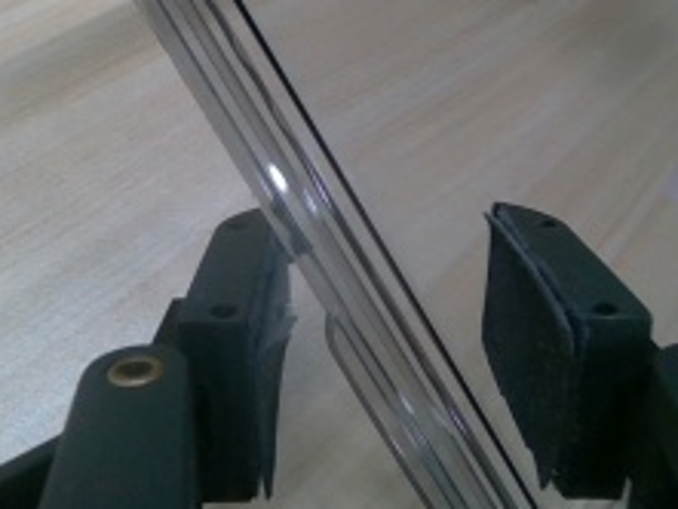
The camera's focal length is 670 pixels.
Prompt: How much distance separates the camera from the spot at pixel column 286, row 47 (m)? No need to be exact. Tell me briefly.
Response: The distance from the camera to the spot at pixel column 286, row 47 is 0.17 m.

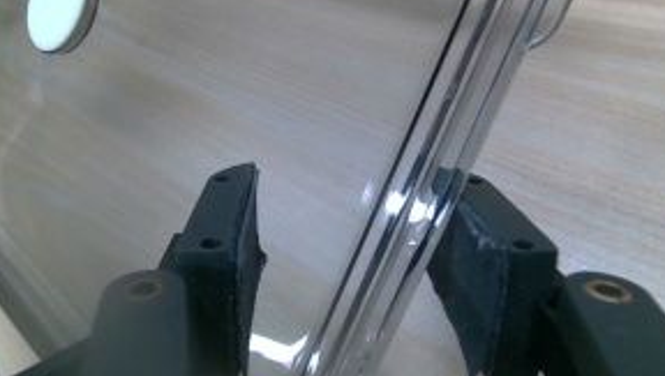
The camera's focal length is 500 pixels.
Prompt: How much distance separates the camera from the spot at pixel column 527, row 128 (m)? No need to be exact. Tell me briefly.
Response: The distance from the camera to the spot at pixel column 527, row 128 is 0.14 m.

